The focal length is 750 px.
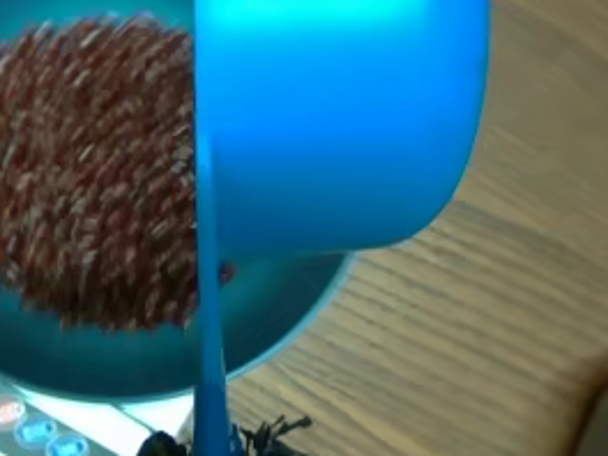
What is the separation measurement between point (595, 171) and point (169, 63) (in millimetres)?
224

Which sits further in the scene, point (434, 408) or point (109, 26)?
point (434, 408)

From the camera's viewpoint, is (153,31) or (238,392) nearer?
(153,31)

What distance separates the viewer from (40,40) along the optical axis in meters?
0.276

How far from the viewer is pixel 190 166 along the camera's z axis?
0.282 metres

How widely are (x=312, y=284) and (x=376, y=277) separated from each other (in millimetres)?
108

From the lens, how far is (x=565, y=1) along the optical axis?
0.395 meters

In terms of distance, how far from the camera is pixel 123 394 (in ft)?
0.727

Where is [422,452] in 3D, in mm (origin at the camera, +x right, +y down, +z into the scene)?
(53, 101, 346)

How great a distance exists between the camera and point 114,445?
294 millimetres

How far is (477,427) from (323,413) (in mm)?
74

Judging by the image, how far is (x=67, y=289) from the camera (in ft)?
0.875

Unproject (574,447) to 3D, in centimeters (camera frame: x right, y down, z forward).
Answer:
(12.6, 10.3, 36.4)

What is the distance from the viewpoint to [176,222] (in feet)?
0.912

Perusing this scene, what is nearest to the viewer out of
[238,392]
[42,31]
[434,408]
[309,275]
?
[309,275]

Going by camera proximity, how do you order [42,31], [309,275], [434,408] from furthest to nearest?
[434,408] → [42,31] → [309,275]

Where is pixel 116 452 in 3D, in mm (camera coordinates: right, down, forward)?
(-75, 89, 294)

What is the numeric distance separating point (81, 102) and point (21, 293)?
75mm

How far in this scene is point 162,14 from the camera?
0.286m

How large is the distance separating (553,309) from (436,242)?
0.218ft

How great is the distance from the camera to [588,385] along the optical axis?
0.371 m

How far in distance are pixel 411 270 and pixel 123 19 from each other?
172 mm

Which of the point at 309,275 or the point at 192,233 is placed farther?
the point at 192,233
